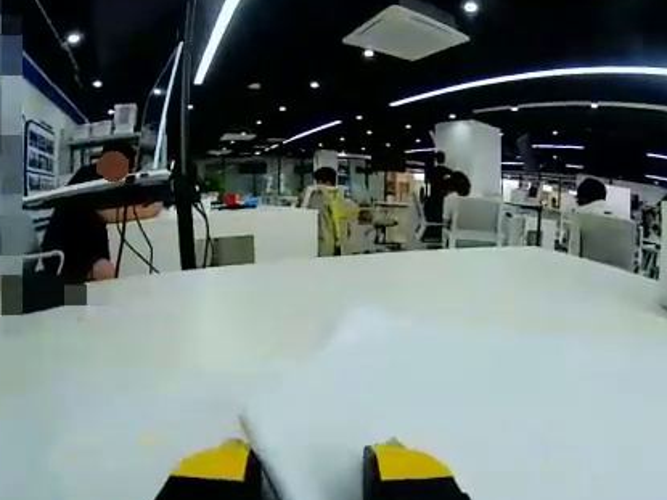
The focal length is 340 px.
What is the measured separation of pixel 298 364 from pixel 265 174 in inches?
210.84

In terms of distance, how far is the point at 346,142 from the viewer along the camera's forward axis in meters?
5.359

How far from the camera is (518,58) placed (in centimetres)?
322.8

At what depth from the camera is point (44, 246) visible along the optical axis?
1344 millimetres

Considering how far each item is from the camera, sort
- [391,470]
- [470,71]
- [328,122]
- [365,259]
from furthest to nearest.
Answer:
1. [328,122]
2. [470,71]
3. [365,259]
4. [391,470]

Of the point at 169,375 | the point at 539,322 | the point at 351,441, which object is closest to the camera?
the point at 351,441

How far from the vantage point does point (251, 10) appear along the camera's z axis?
8.817ft

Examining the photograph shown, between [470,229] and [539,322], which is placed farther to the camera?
[470,229]

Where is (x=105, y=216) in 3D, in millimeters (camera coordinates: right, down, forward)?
(-1140, -209, 1426)

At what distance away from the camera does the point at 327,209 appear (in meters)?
2.513

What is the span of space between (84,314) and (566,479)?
0.368m

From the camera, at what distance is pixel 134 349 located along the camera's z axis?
0.630 feet

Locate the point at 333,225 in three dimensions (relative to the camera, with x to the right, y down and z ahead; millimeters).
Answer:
(1, -181, 2536)

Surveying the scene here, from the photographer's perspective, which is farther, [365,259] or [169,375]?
[365,259]

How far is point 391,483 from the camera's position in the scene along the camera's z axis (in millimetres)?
75

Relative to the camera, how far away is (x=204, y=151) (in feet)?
16.813

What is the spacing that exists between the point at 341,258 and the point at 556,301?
311 millimetres

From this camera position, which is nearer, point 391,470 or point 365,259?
point 391,470

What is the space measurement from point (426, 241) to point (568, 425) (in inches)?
141.64

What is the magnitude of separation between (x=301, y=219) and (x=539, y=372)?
1.796 metres

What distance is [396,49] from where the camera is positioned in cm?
310.9

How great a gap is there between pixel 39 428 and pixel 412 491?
16.6 centimetres

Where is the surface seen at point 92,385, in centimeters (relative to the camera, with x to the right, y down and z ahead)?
(-13.6, 7.2, 14.4)
